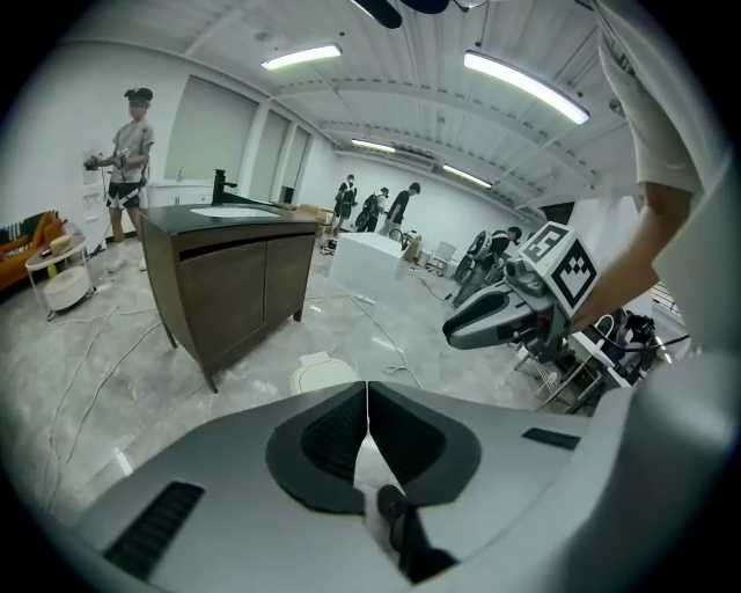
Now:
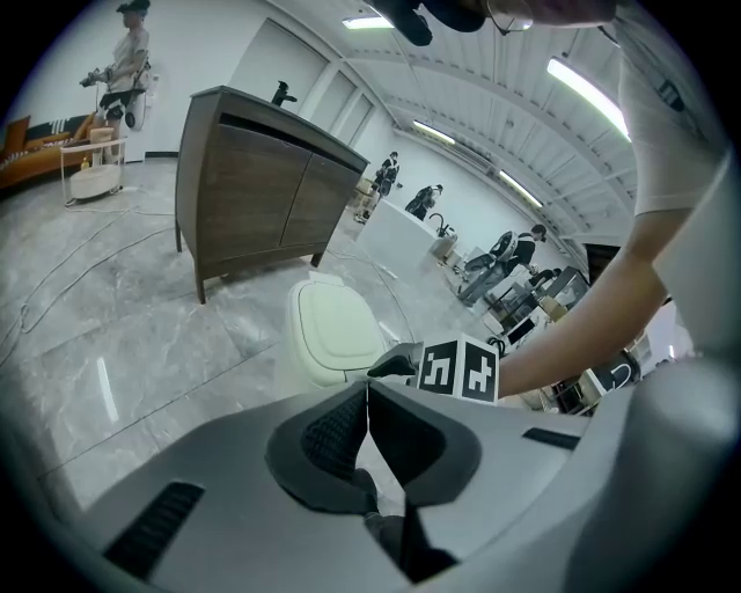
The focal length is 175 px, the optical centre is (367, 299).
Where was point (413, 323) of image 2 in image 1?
[401, 344]
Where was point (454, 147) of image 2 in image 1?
[395, 154]
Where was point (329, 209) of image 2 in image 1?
[296, 274]
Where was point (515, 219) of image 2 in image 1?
[469, 203]
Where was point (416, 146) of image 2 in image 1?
[360, 162]
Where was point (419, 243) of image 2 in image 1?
[386, 266]
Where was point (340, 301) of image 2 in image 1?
[332, 377]
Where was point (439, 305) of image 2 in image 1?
[422, 312]
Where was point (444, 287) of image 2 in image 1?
[422, 291]
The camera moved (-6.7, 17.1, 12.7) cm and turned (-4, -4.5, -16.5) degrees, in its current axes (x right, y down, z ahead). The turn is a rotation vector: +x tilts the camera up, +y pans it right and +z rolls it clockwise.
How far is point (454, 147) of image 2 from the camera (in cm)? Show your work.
Match in image 1: (395, 154)
Lens distortion: too large to triangulate
Depth by eye: about 339.2 cm
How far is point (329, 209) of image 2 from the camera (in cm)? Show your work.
Match in image 1: (296, 274)
Lens distortion: too large to triangulate
Depth by eye: about 87.9 cm
